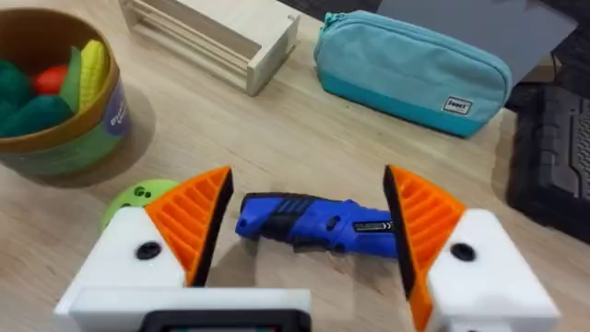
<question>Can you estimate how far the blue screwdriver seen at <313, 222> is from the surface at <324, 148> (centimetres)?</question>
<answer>It comes to 11 cm.</answer>
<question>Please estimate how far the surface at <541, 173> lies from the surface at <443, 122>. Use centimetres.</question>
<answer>I'd say 12 cm.</answer>
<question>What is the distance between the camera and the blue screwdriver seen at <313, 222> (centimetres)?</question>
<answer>It's about 31 cm away.</answer>
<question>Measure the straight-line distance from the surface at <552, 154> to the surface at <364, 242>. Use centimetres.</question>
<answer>It comes to 24 cm.</answer>
